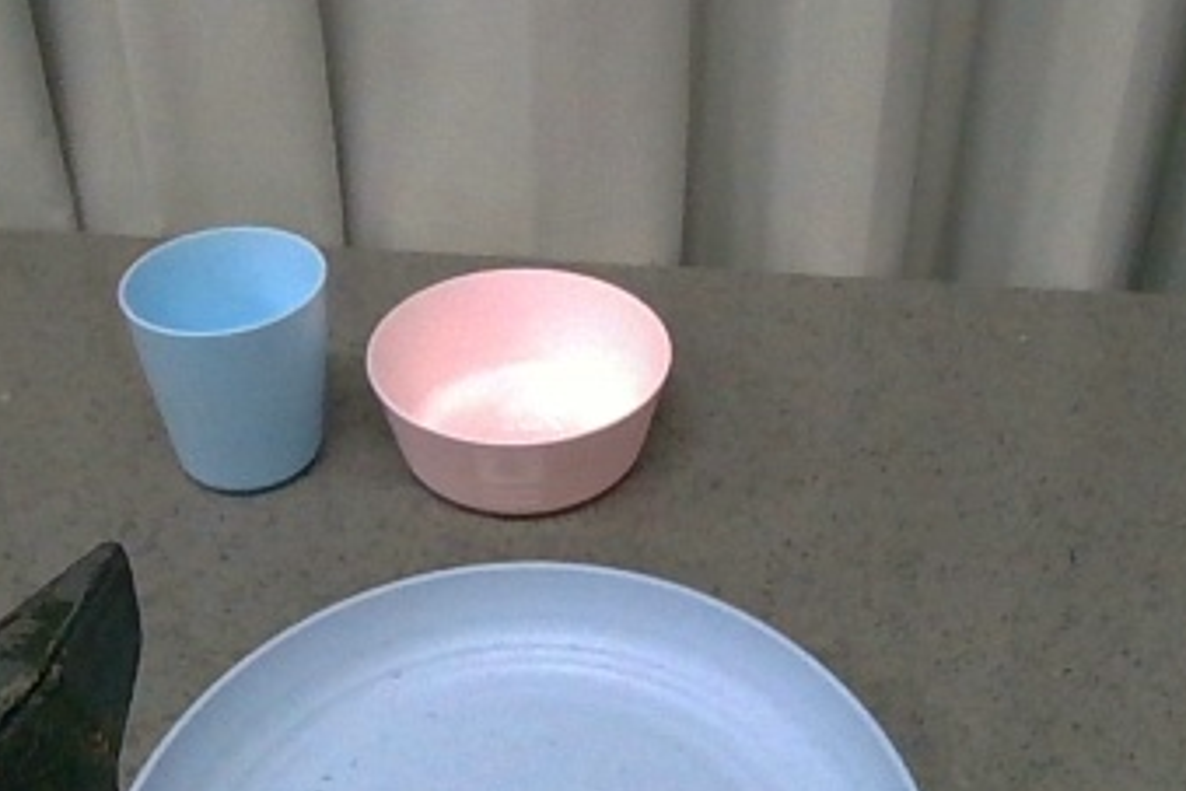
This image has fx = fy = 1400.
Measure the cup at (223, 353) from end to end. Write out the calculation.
True size ≈ 10.6 cm
Endpoints: (223, 229), (223, 491)
Size in the image = 491 - 229 = 262 px
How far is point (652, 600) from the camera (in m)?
0.455
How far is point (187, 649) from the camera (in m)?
0.478
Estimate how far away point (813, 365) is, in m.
0.629
